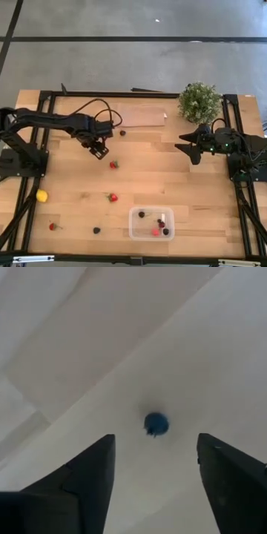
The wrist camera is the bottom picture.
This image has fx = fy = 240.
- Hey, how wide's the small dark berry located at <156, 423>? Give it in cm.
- Measured across, the small dark berry located at <156, 423> comes to 1.5 cm.
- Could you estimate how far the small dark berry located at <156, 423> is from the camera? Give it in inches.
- The small dark berry located at <156, 423> sits 5.7 in from the camera.
